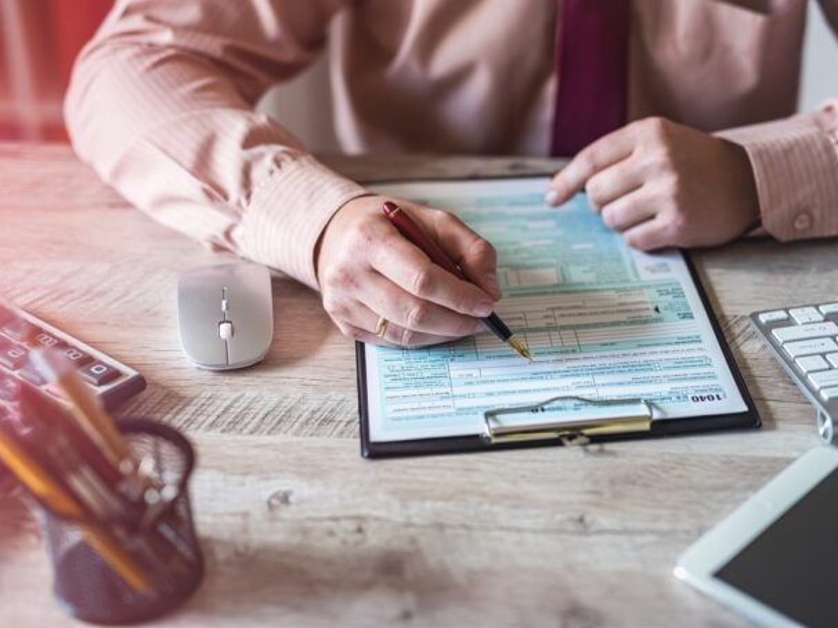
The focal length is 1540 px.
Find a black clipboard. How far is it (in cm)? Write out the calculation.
Position in the image: (573, 432)
Opposite edges: (362, 429), (747, 390)
Apparent size = √((747 − 362)² + (429 − 390)²) = 387 px
Physical size ≈ 21.7 cm
Distance = focal length × physical size ÷ apparent size = 1540 × 21.7 ÷ 387 = 86.4 cm
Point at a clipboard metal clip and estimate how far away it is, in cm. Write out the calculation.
Position in the image: (567, 419)
Opposite edges: (483, 426), (652, 414)
Apparent size = √((652 − 483)² + (426 − 414)²) = 169 px
Physical size ≈ 9.6 cm
Distance = focal length × physical size ÷ apparent size = 1540 × 9.6 ÷ 169 = 87.5 cm
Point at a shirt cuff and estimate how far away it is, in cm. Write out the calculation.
Position in the image: (293, 216)
Opposite edges: (263, 263), (325, 168)
Apparent size = √((325 − 263)² + (263 − 168)²) = 113 px
Physical size ≈ 7.5 cm
Distance = focal length × physical size ÷ apparent size = 1540 × 7.5 ÷ 113 = 102.2 cm
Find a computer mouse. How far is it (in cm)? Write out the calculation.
Position in the image: (226, 316)
Opposite edges: (219, 370), (231, 264)
Apparent size = √((231 − 219)² + (370 − 264)²) = 107 px
Physical size ≈ 6.5 cm
Distance = focal length × physical size ÷ apparent size = 1540 × 6.5 ÷ 107 = 93.6 cm
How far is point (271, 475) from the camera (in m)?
0.836
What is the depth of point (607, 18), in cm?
125.1
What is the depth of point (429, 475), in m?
0.839
